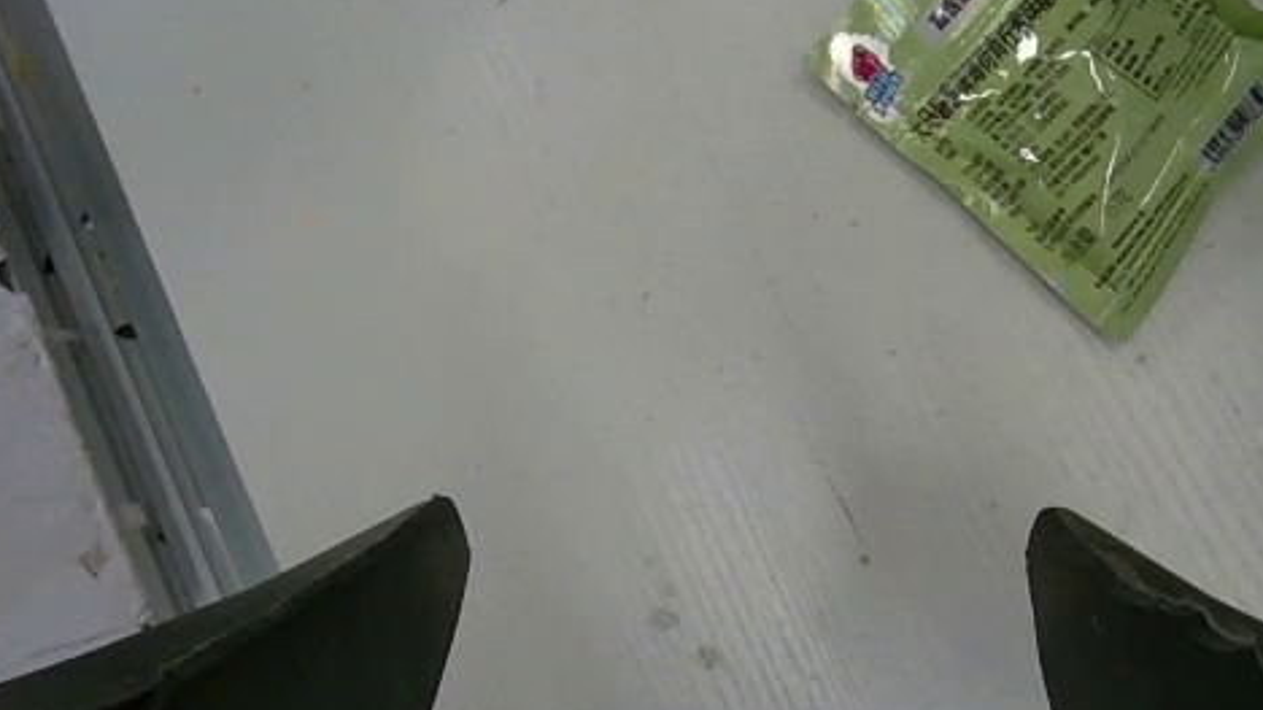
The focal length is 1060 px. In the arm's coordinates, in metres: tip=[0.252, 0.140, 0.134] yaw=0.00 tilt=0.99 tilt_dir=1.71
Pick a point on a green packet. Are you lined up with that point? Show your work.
Green packet: at (1061, 49)
Where the gripper would land if lowered straight down: (859, 522)
Offset right in the picture: about 0.051 m
Offset up in the picture: about 0.115 m
Picture right, in the arm's axes = (cos(yaw), sin(yaw)) = (cos(0.00), sin(0.00)) = (1.000, 0.000)
Picture up, in the arm's axes = (-sin(yaw), cos(yaw)) = (0.000, 1.000)
Move = offset right * picture right + offset up * picture up = 0.051 * (1.000, 0.000) + 0.115 * (0.000, 1.000) = (0.051, 0.115) m
New position = tip + move = (0.252, 0.140) + (0.051, 0.115) = (0.303, 0.255) m
Length of the move = sqrt(0.051^2 + 0.115^2) = 0.126 m
Lined up (within 0.02 m)? 0.126 >= 0.02, so no
